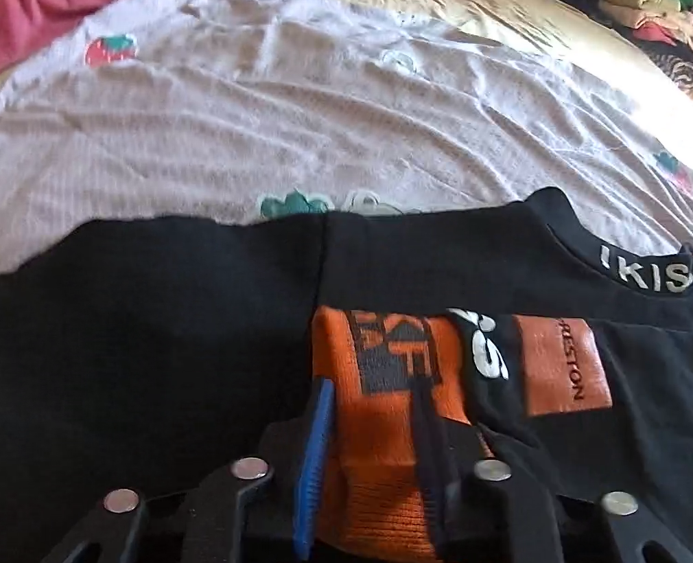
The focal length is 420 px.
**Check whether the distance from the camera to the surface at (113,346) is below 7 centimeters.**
no

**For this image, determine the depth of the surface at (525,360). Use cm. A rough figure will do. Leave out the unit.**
15

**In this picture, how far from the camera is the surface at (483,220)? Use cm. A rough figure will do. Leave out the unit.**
20

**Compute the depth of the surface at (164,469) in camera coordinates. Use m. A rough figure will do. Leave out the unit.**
0.11

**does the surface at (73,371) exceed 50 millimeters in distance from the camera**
yes

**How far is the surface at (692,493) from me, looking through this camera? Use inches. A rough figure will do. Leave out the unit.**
5

